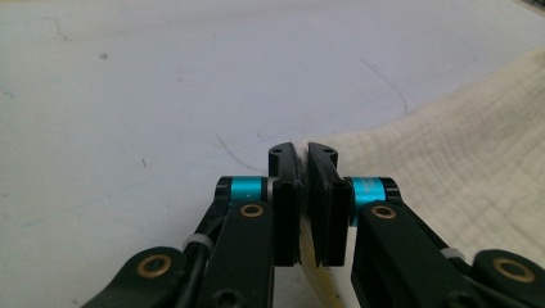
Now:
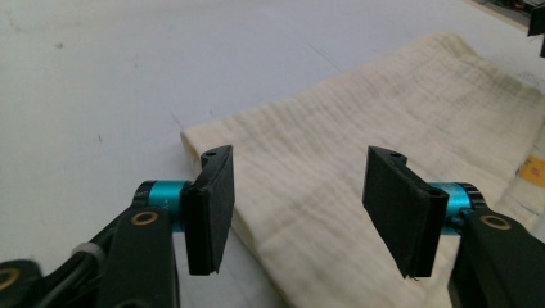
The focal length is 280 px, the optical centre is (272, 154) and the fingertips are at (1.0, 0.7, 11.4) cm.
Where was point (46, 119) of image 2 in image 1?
[90, 139]
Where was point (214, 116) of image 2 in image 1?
[262, 139]
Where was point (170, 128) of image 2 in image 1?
[216, 153]
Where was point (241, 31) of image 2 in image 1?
[286, 41]
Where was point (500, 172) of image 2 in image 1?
out of view
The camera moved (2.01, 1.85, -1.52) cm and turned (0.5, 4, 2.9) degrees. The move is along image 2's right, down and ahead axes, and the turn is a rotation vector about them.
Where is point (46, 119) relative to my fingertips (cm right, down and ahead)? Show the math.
In image 1: (90, 139)
Lens distortion: small
Without the rotation = (90, 139) rotated by (-0.5, -4, -2.9) degrees = (60, 151)
Disparity in y = 151 - 119 = 32 px
Pixels from centre = 151 - 154 = -3 px
Depth = (focal length · move down - pixels from centre · move ahead) / disparity = (280 · 1.85 - (-3) · (-1.52)) / 32 = (518 - 4.56) / 32 = 513.44 / 32 = 16.0 cm
Right of the camera ≈ -13.1 cm
Down from the camera ≈ -2.0 cm
Offset = (right, down, depth) - fingertips = (-13.1, -2.0, 16.0) - (1.0, 0.7, 11.4) = (-14.1, -2.7, 4.6) cm
If I closed now, would that point be between the fingertips? no
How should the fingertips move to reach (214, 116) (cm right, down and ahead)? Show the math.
In image 1: (262, 139)
Lens distortion: small
Without the rotation = (262, 139) rotated by (-0.5, -4, -2.9) degrees = (242, 142)
Disparity in x = 242 - 214 = 28 px
Pixels from centre = 242 - 272 = -30 px
Depth = (focal length · move right - pixels from centre · move ahead) / disparity = (280 · 2.01 - (-30) · (-1.52)) / 28 = (562.8 - 45.6) / 28 = 517.2 / 28 = 18.5 cm
Right of the camera = (x - centre x) · depth / focal length = (214 - 272) · 18.5 / 280 = -3.8 cm
Down from the camera = (y - centre y) · depth / focal length = (116 - 154) · 18.5 / 280 = -2.5 cm
Offset = (right, down, depth) - fingertips = (-3.8, -2.5, 18.5) - (1.0, 0.7, 11.4) = (-4.8, -3.2, 7.1) cm
If I closed now, would that point be between the fingertips? no
